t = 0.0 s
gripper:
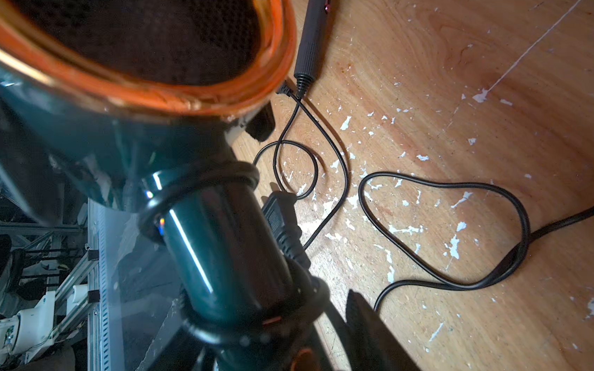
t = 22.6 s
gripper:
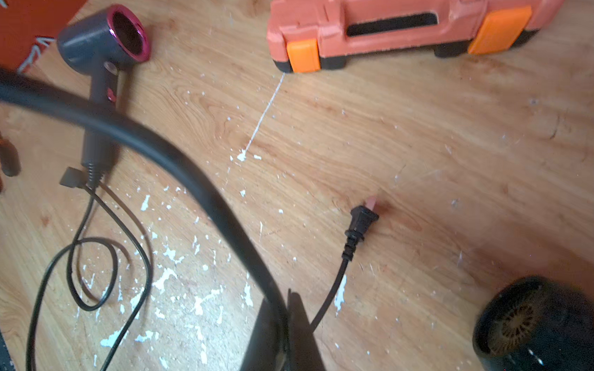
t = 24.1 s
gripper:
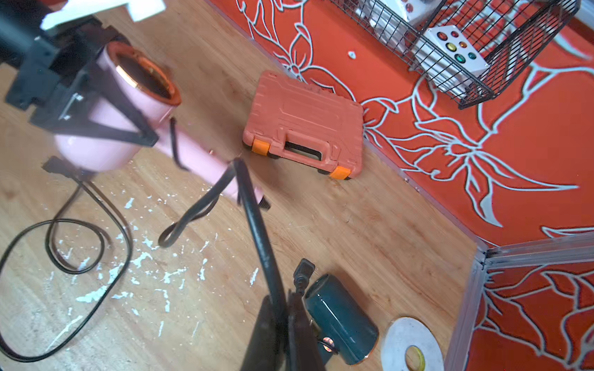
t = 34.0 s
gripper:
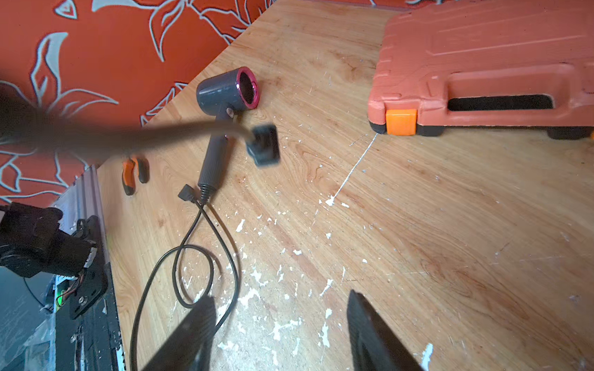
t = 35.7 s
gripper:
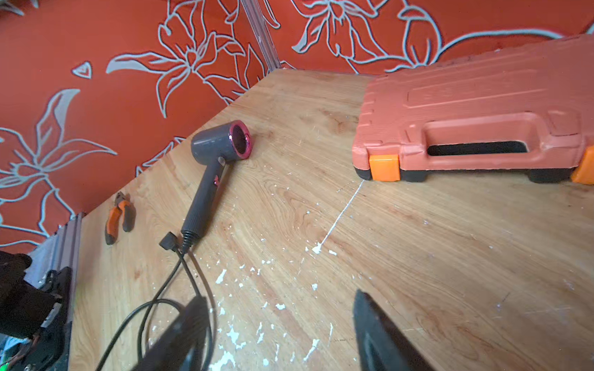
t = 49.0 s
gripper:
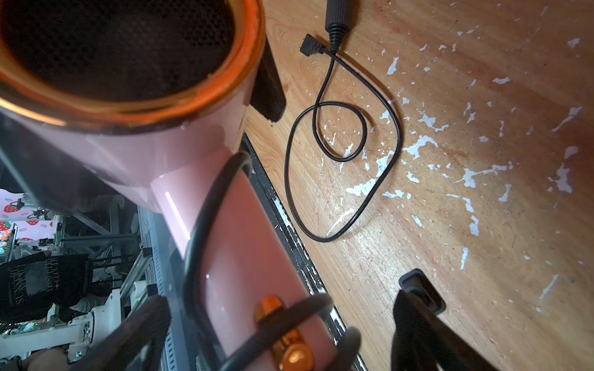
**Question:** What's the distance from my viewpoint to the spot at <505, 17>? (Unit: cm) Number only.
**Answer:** 21.9

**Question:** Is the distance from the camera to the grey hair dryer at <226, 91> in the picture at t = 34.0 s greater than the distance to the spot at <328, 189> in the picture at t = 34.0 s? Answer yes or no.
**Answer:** yes

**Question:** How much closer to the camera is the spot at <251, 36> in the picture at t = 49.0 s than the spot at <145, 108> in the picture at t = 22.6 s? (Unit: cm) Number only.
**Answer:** 27.8

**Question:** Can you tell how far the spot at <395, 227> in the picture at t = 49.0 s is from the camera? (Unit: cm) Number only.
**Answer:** 26.5

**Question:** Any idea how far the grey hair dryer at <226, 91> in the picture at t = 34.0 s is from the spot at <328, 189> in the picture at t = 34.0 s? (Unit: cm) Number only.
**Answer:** 26.7

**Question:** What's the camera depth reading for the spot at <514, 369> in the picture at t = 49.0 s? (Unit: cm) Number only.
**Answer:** 20.1

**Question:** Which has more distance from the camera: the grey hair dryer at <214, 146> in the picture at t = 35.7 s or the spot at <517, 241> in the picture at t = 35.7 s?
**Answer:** grey hair dryer at <214, 146> in the picture at t = 35.7 s

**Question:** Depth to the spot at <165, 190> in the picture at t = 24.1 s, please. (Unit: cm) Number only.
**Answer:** 43.3

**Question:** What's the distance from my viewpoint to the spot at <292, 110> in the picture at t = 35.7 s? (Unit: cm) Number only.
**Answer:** 56.2

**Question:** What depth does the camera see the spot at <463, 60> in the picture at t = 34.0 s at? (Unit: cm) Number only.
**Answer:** 28.6

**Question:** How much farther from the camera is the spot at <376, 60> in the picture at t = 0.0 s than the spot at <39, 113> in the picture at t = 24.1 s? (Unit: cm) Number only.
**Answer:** 13.2

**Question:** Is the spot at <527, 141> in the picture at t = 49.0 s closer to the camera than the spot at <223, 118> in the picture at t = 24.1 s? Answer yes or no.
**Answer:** yes

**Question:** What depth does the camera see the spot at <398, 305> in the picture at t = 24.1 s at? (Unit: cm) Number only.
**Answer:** 49.9

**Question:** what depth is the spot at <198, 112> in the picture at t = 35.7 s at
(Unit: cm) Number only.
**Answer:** 72.9

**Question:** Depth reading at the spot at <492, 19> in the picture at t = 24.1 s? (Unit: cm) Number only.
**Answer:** 37.2

